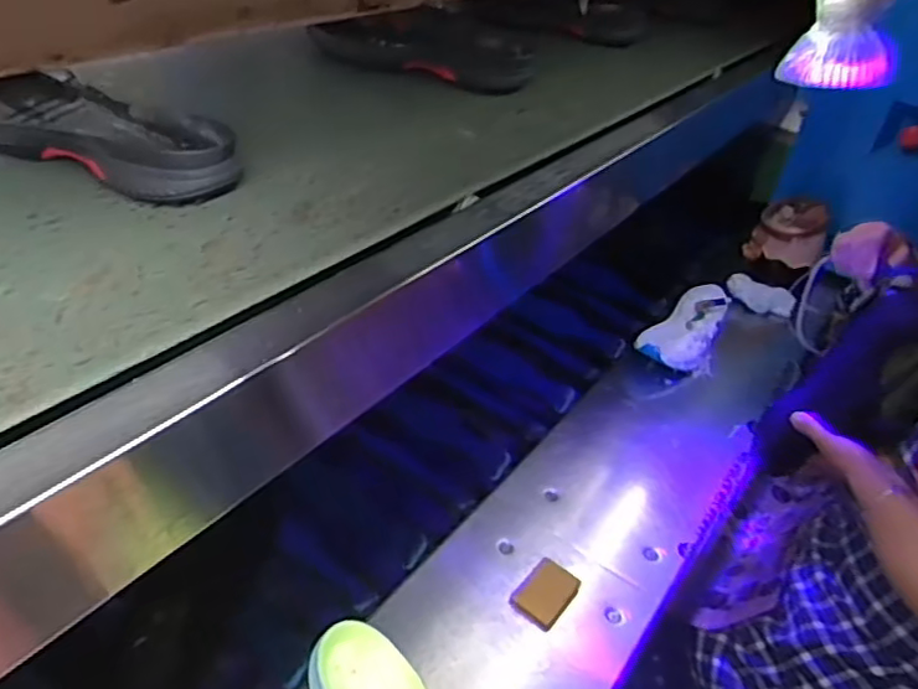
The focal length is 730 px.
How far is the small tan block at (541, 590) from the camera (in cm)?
82.5
